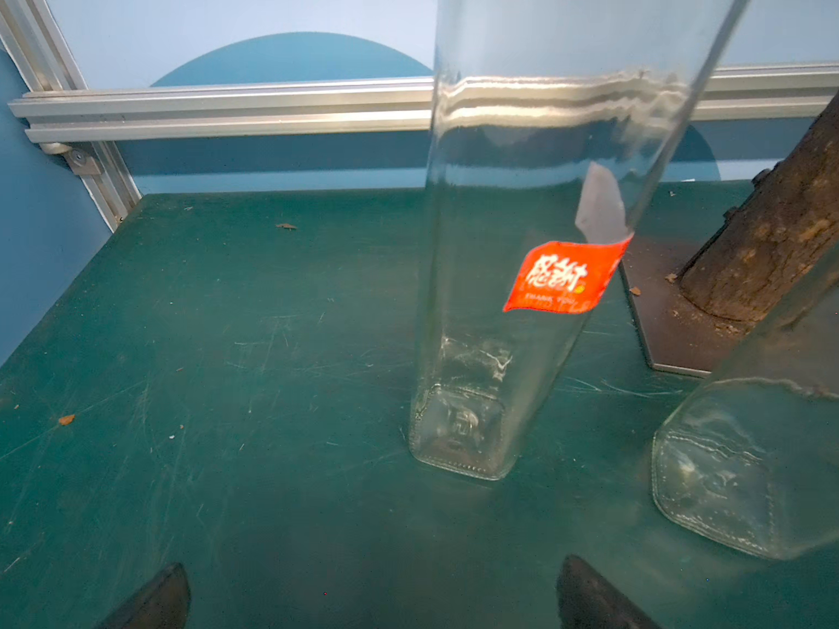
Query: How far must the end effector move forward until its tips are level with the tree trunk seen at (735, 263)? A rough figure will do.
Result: 6 inches
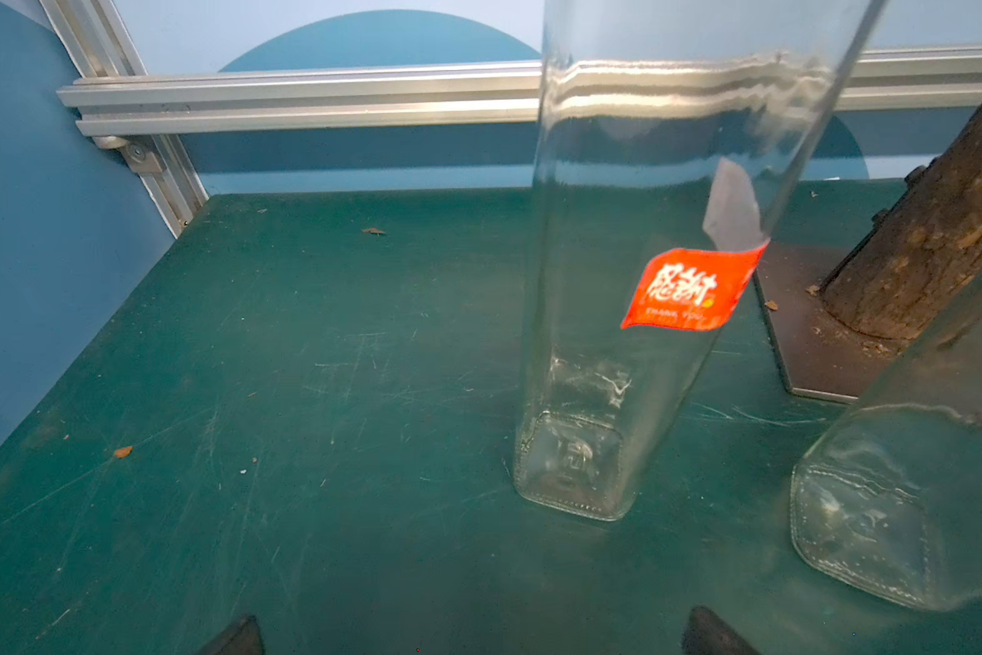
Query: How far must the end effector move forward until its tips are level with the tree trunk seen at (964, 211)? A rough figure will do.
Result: 5 inches
